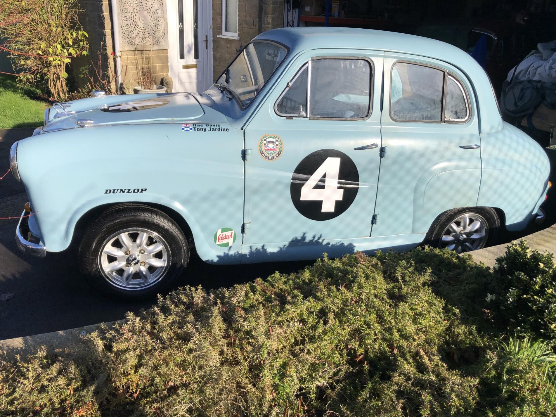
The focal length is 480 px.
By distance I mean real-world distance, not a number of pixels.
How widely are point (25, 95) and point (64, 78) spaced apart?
5.32ft

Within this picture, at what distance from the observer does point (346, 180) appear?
13.0ft

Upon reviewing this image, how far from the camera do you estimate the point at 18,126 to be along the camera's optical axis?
887 centimetres

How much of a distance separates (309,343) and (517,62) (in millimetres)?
9880

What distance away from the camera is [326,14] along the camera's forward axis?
30.9ft

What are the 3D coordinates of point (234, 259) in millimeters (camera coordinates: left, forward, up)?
(364, 3978, -428)

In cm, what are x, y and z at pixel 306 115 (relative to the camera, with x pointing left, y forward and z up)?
(-23, 386, 76)

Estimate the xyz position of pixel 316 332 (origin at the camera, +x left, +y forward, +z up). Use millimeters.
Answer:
(-217, 2691, -700)

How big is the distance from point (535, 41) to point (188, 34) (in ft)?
25.1

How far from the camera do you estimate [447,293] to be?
3.16 metres

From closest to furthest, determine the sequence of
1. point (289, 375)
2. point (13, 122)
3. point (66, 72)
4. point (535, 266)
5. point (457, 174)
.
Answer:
point (289, 375) → point (535, 266) → point (457, 174) → point (13, 122) → point (66, 72)

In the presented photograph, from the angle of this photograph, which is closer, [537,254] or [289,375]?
[289,375]

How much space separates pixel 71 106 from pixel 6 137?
485 centimetres

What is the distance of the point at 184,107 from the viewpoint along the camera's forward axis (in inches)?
163

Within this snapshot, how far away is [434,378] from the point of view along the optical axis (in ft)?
8.16

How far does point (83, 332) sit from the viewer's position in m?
2.86

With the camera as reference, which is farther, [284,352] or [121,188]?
[121,188]

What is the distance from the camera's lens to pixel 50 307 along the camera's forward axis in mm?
3944

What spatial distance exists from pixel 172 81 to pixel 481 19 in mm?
7191

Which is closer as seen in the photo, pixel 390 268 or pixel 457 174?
pixel 390 268

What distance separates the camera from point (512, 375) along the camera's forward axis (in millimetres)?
2506

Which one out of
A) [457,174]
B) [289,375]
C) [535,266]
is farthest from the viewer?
[457,174]

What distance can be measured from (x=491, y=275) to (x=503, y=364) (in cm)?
83
